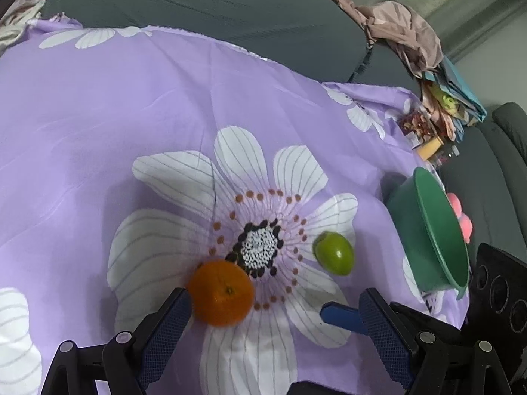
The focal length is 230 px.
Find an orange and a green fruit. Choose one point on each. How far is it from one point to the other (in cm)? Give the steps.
Orange: at (221, 292), depth: about 12.5 cm
Green fruit: at (334, 253), depth: about 20.2 cm
Difference in the image plane: about 8.5 cm
Depth difference = 20.2 - 12.5 = 7.7 cm
Total distance = sqrt(difference in the image plane^2 + depth difference^2) = sqrt(8.5^2 + 7.7^2) = 11.5 cm
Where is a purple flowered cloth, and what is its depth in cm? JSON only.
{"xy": [91, 138], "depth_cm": 13.4}
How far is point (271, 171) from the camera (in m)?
0.199
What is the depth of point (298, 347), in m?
0.169
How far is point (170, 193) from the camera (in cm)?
13.5
